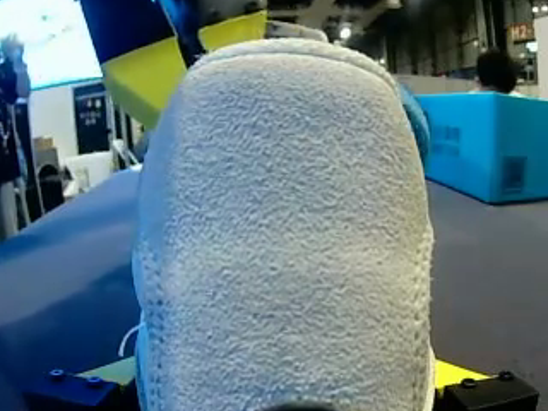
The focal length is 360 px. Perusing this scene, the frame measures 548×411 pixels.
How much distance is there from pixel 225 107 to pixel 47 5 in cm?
211.1

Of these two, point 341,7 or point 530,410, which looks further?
point 341,7

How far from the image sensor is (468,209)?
1.267 ft

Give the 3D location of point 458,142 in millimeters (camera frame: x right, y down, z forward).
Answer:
(260, -92, 460)

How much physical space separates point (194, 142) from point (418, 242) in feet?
0.166

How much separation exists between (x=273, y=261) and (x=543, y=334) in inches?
7.24

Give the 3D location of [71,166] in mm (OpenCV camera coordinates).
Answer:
(-2453, -491, 3857)

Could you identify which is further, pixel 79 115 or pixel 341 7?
pixel 341 7

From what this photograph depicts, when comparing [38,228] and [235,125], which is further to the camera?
[38,228]

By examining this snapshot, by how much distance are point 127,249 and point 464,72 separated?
6.909 m

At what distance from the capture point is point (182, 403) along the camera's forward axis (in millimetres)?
59

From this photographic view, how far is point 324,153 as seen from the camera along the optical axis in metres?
0.070

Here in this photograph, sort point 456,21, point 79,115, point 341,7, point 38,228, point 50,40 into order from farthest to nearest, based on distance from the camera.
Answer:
1. point 341,7
2. point 456,21
3. point 79,115
4. point 50,40
5. point 38,228

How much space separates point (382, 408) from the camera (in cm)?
5.8

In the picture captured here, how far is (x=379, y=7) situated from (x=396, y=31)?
1.912ft

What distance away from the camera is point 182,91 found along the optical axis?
7.7 centimetres

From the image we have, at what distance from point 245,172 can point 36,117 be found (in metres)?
4.535

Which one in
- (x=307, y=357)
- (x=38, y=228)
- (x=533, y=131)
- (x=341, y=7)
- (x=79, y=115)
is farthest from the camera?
(x=341, y=7)

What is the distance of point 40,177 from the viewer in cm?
291.3

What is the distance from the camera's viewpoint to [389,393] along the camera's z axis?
5.9cm

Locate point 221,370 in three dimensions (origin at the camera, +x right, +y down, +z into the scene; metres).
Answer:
(-0.010, 0.030, 0.060)

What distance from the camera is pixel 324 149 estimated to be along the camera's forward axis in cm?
7.0

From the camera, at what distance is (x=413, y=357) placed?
0.063m
